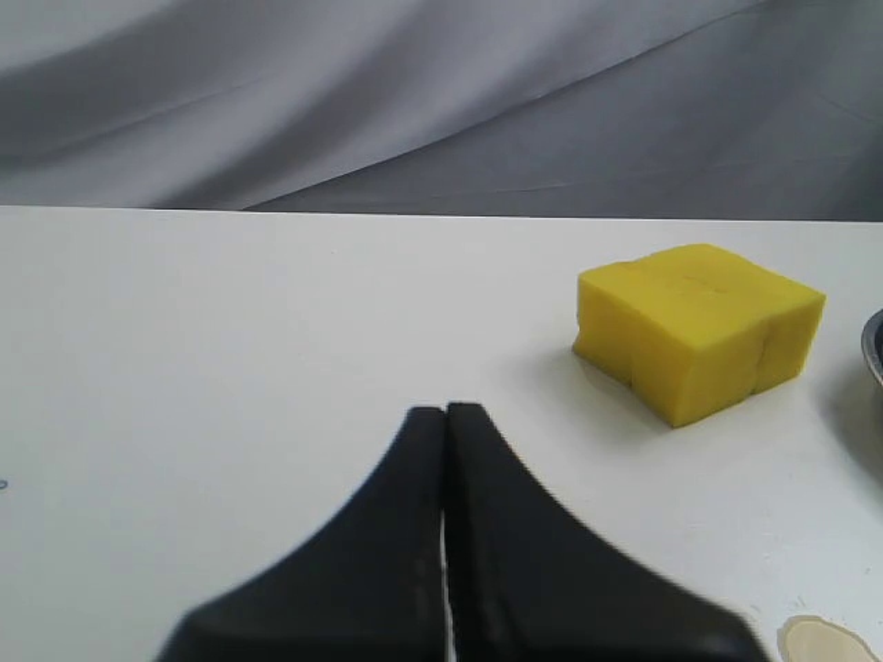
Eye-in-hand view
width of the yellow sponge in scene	15.3 cm
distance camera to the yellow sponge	39.2 cm
